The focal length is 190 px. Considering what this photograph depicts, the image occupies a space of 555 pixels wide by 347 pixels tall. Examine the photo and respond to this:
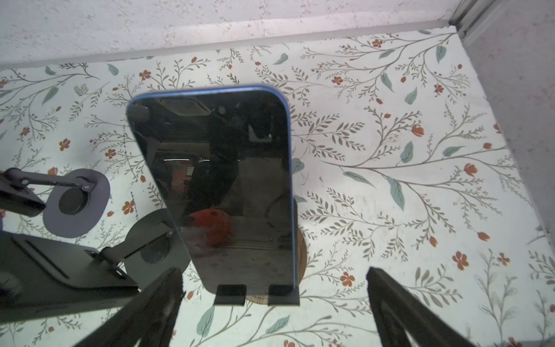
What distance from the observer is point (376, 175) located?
0.813 feet

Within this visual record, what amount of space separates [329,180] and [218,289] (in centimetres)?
16.7

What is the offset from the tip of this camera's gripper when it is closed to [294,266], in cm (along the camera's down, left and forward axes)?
(1.5, -1.4, 4.7)

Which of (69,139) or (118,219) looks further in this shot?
(69,139)

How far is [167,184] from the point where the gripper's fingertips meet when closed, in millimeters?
72

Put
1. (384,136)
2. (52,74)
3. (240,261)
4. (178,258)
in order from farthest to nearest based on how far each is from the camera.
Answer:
(52,74), (384,136), (178,258), (240,261)

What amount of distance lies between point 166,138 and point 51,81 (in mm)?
408

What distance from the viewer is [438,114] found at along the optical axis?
0.268m

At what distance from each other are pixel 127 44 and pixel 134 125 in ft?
1.236

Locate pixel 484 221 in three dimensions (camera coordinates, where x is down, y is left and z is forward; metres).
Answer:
(0.056, -0.245, 0.226)

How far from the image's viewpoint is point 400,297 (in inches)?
2.90

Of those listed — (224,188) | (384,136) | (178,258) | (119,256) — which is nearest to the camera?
(224,188)

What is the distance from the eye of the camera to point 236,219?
0.115m

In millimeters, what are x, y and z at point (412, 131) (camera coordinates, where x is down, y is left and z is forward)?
(-49, -186, 262)

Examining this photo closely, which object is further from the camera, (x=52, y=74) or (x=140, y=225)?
(x=52, y=74)

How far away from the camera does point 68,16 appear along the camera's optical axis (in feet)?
0.985

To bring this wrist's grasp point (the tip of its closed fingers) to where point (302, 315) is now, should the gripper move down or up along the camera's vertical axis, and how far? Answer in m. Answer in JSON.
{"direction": "down", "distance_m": 0.095}

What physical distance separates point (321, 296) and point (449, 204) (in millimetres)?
184

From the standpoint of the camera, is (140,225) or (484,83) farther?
(484,83)

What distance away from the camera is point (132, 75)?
311 mm

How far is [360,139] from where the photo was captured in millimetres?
263

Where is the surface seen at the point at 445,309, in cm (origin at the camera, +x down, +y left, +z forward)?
(13.7, -18.0, 20.4)

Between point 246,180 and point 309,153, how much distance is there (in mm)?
175

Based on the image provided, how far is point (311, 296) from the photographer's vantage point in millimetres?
213

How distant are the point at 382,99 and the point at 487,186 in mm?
161

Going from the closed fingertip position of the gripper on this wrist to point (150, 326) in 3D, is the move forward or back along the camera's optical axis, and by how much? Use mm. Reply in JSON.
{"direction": "back", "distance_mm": 24}

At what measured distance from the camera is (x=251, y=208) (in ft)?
0.359
